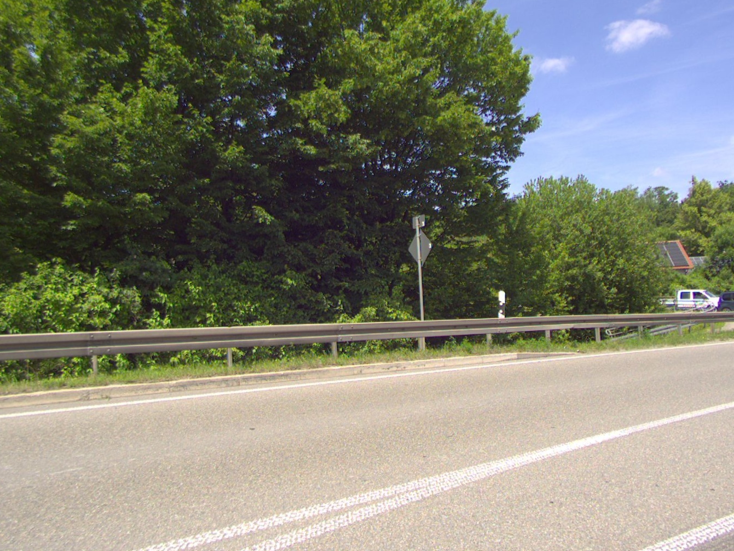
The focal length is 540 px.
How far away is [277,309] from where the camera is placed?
11.6 metres

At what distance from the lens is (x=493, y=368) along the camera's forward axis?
30.7 ft

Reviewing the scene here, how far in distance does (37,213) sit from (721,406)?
37.6 ft

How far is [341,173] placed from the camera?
11953mm

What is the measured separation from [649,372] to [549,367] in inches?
60.9

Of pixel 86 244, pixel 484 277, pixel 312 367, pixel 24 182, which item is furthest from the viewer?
pixel 484 277

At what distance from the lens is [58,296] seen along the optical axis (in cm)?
873

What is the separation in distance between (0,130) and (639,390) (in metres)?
10.6

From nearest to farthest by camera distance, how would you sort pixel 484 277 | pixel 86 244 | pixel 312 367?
pixel 312 367 → pixel 86 244 → pixel 484 277

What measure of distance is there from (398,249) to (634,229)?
1891 centimetres

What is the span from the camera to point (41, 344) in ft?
21.4

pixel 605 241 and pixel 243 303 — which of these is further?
pixel 605 241

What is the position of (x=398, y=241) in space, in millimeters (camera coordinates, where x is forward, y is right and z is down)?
(14605, 822, -881)

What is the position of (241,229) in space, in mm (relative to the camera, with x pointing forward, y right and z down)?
(11926, -2828, -984)

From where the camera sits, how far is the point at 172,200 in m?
10.1

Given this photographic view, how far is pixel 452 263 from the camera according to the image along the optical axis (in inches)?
598

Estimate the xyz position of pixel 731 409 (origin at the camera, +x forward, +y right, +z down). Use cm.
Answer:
(691, 440, 157)

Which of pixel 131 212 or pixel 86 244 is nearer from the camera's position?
pixel 131 212

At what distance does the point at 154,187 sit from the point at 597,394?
8.54 meters

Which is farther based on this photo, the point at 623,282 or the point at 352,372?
the point at 623,282

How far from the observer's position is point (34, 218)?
9057 mm

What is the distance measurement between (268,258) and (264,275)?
1.36 feet

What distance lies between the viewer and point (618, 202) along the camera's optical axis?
91.1 ft
